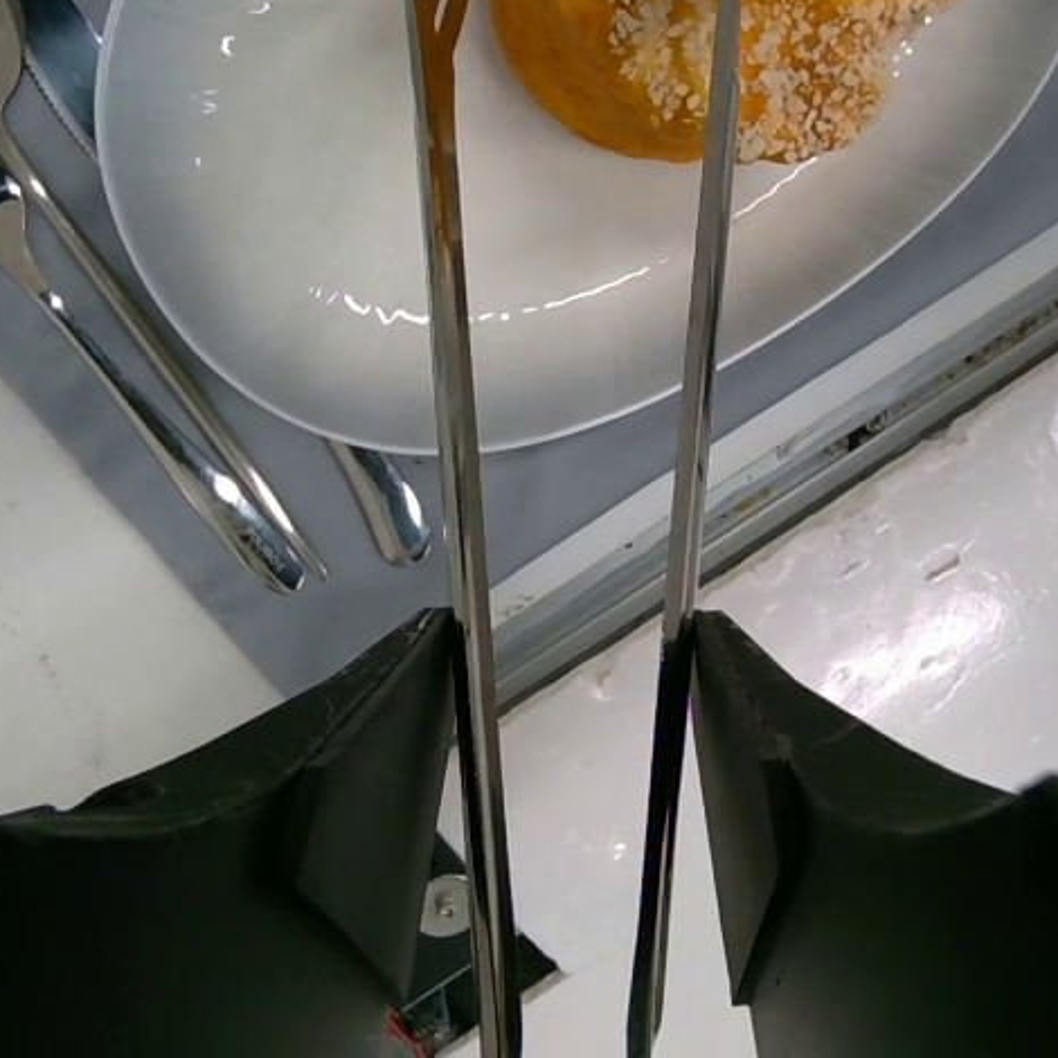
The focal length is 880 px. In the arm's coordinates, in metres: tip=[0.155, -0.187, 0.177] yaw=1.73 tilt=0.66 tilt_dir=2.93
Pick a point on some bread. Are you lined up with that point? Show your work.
Bread: at (597, 68)
Spot straight below the gripper: (454, 449)
Offset right in the picture ≈ 0.033 m
Offset up in the picture ≈ 0.107 m
Picture right, in the arm's axes = (cos(yaw), sin(yaw)) = (cos(1.73), sin(1.73)) = (-0.159, 0.987)
Picture up, in the arm's axes = (-sin(yaw), cos(yaw)) = (-0.987, -0.159)
Move = offset right × picture right + offset up × picture up = 0.033 × (-0.159, 0.987) + 0.107 × (-0.987, -0.159) = (-0.111, 0.016) m
Goal = tip + move = (0.155, -0.187) + (-0.111, 0.016) = (0.044, -0.171) m
Distance to move = √((-0.111)² + 0.016²) = 0.112 m
Lined up (within 0.02 m)? 0.112 ≥ 0.02, so no
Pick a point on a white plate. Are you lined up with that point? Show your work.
White plate: at (282, 248)
Spot straight below the gripper: (454, 449)
Offset right in the picture ≈ -0.049 m
Offset up in the picture ≈ 0.066 m
Picture right, in the arm's axes = (cos(yaw), sin(yaw)) = (cos(1.73), sin(1.73)) = (-0.159, 0.987)
Picture up, in the arm's axes = (-sin(yaw), cos(yaw)) = (-0.987, -0.159)
Move = offset right × picture right + offset up × picture up = -0.049 × (-0.159, 0.987) + 0.066 × (-0.987, -0.159) = (-0.057, -0.059) m
Goal = tip + move = (0.155, -0.187) + (-0.057, -0.059) = (0.098, -0.246) m
Distance to move = √((-0.057)² + (-0.059)²) = 0.082 m
Lined up (within 0.02 m)? 0.082 ≥ 0.02, so no
